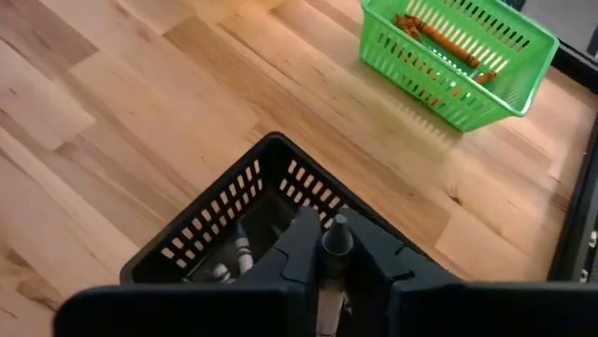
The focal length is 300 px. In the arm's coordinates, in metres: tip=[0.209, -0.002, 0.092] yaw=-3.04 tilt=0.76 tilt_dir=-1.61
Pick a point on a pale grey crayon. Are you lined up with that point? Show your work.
Pale grey crayon: at (334, 233)
Where the gripper would land if it went straight down: (297, 255)
Error right in the picture: about -0.006 m (as if seen from straight overhead; perspective puts the point's pixel right of the landing spot)
Error up in the picture: about -0.010 m (as if seen from straight overhead; perspective puts the point's pixel above the landing spot)
Picture right, in the arm's axes = (cos(yaw), sin(yaw)) = (cos(-3.04), sin(-3.04)) = (-0.995, -0.101)
Picture up, in the arm's axes = (-sin(yaw), cos(yaw)) = (0.101, -0.995)
Move = error right * picture right + error up * picture up = -0.006 * (-0.995, -0.101) + (-0.010) * (0.101, -0.995) = (0.005, 0.011) m
Target = tip + move = (0.209, -0.002) + (0.005, 0.011) = (0.214, 0.009) m
Distance to move = sqrt(0.005^2 + 0.011^2) = 0.012 m
Lined up (within 0.02 m)? 0.012 < 0.02, so yes
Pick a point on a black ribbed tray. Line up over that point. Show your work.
Black ribbed tray: at (202, 233)
Where the gripper would land if it went straight down: (297, 255)
Error right in the picture: about -0.060 m
Error up in the picture: about 0.007 m
Picture right, in the arm's axes = (cos(yaw), sin(yaw)) = (cos(-3.04), sin(-3.04)) = (-0.995, -0.101)
Picture up, in the arm's axes = (-sin(yaw), cos(yaw)) = (0.101, -0.995)
Move = error right * picture right + error up * picture up = -0.060 * (-0.995, -0.101) + 0.007 * (0.101, -0.995) = (0.060, -0.001) m
Target = tip + move = (0.209, -0.002) + (0.060, -0.001) = (0.269, -0.003) m
Distance to move = sqrt(0.060^2 + (-0.001)^2) = 0.060 m
Lined up before moving (within 0.02 m)? 0.060 >= 0.02, so no
